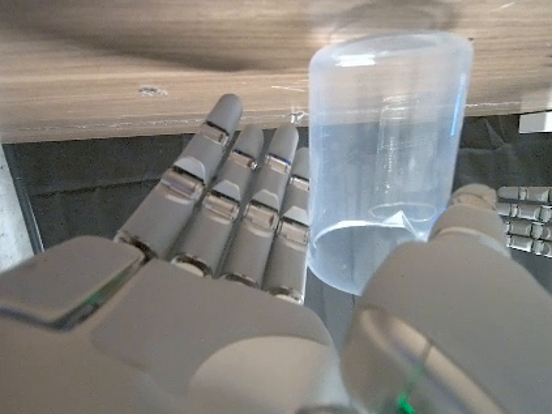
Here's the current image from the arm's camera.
pixel column 72, row 58 distance from viewpoint = 135 mm
pixel column 54, row 109 vs pixel column 172, row 152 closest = pixel column 54, row 109
nearest pick (pixel column 69, row 63, pixel column 89, row 29) = pixel column 89, row 29
pixel column 278, row 79 camera depth = 201 mm
